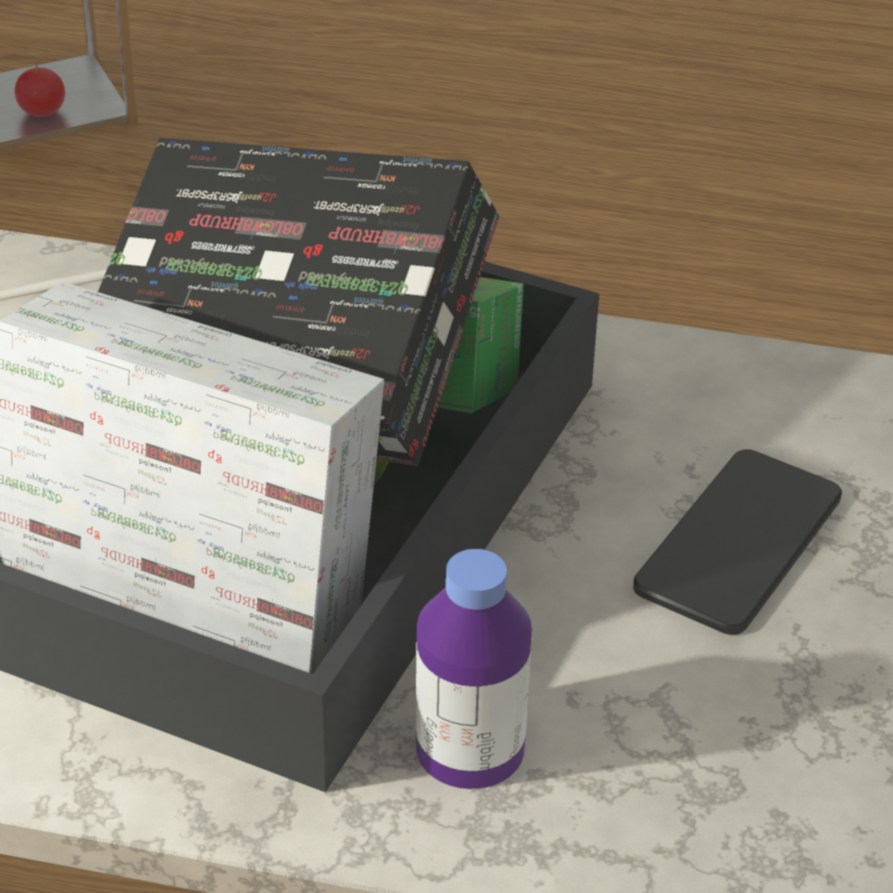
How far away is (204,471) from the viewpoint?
1102 millimetres

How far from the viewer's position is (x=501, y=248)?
2.68 metres

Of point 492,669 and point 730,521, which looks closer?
point 492,669

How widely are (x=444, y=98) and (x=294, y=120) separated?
21.7 centimetres

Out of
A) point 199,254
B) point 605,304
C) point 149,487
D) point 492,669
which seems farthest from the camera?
point 605,304

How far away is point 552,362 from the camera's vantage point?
4.162 ft

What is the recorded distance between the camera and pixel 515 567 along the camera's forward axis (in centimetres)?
124.0

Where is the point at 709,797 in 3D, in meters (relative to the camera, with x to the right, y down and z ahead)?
(0.139, 0.185, 1.109)

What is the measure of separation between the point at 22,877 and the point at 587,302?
0.90 metres

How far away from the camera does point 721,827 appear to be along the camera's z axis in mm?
1093

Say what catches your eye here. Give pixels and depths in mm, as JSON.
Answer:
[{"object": "bottle", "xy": [472, 675], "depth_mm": 1054}]

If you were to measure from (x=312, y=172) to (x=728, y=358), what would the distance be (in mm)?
331

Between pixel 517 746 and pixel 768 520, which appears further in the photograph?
pixel 768 520

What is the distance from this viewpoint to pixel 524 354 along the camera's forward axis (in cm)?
136.5

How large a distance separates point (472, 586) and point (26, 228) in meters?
1.78

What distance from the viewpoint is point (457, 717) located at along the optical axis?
42.34 inches

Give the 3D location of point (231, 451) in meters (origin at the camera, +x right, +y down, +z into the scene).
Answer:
(-0.111, 0.003, 1.089)

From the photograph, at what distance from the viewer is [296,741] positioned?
3.578 ft
